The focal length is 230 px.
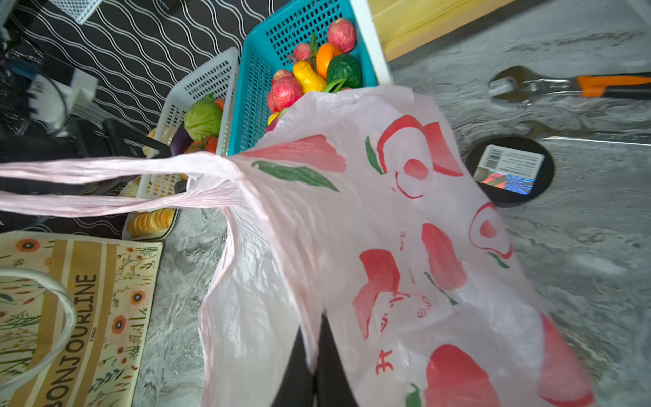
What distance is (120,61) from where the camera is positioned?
572 millimetres

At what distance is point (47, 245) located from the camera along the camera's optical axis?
0.421 m

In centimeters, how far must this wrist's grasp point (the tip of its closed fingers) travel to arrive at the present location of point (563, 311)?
28.1

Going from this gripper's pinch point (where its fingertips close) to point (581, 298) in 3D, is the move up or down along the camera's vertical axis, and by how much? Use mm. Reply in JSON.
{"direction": "down", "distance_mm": 41}

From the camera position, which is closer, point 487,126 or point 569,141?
point 569,141

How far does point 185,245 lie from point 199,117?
0.282 meters

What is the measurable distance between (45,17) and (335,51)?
2.045 ft

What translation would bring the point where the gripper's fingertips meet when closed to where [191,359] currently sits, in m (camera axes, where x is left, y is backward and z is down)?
(0.224, -0.326, 0.230)

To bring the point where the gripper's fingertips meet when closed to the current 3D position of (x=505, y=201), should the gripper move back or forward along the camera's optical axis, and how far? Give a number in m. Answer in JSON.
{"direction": "forward", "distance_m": 0.162}

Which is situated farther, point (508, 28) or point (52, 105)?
point (508, 28)

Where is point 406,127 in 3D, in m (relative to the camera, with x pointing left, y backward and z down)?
(-0.077, -0.188, -0.054)

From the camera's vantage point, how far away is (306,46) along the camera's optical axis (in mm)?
479

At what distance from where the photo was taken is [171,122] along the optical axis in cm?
59.3

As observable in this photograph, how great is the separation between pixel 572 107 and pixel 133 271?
804 mm

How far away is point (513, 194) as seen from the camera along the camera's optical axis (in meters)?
0.254

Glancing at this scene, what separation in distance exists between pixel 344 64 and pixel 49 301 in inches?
24.74

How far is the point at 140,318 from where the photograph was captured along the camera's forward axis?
50.8 centimetres

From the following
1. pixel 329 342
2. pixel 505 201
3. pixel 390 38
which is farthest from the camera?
pixel 505 201

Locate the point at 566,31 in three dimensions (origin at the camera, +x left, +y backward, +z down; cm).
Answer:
(-33.6, -30.1, -20.5)

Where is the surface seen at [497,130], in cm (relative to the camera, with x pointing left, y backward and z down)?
(-24.5, -30.2, -8.4)

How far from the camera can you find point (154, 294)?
0.535 m

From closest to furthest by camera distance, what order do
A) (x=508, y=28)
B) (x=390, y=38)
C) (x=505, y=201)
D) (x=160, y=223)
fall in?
1. (x=390, y=38)
2. (x=505, y=201)
3. (x=508, y=28)
4. (x=160, y=223)

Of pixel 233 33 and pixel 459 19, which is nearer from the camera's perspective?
pixel 459 19

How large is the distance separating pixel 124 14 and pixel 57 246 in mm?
464

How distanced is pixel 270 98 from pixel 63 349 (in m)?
0.543

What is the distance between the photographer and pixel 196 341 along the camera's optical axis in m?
0.429

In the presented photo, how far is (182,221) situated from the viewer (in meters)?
0.579
